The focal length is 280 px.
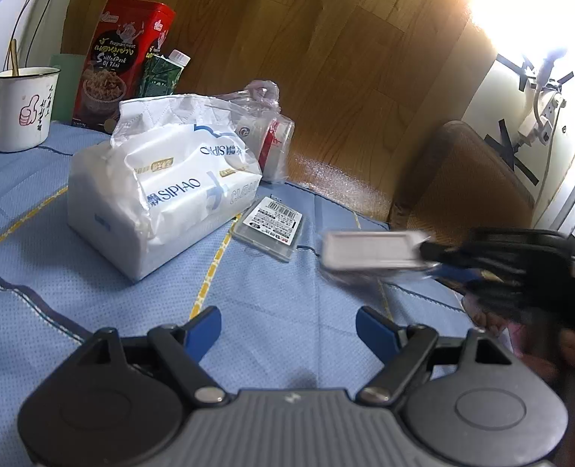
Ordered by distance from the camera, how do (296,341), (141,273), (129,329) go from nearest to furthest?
(129,329)
(141,273)
(296,341)

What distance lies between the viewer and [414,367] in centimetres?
6.7

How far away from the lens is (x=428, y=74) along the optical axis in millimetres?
372

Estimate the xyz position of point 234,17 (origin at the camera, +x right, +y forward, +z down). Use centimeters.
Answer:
(-8.3, 32.8, -33.2)

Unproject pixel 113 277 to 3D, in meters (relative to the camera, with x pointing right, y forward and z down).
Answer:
(-0.102, 0.140, 0.025)

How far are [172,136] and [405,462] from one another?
192 mm

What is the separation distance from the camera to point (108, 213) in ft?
0.43

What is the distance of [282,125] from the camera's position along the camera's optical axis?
1.137 ft

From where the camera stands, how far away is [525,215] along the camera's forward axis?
0.45 metres

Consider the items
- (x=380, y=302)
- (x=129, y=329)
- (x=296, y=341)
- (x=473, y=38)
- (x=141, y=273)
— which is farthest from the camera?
(x=473, y=38)

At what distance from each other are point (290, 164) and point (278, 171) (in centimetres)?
7.4

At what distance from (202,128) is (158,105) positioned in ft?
0.18

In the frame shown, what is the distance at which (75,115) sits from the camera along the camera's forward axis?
0.27m

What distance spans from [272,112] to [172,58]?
0.514ft

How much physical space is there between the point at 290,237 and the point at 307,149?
0.24 m

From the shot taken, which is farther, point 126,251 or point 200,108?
point 200,108

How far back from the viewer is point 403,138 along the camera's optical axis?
17.23 inches

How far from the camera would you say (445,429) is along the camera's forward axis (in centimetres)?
4.0

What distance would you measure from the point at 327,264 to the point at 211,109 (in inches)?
6.35

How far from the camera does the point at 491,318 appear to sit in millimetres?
274

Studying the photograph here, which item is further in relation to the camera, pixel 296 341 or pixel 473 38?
pixel 473 38

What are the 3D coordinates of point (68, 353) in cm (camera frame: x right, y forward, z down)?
(-10.3, 9.2, 5.4)

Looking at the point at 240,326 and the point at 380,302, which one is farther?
the point at 380,302
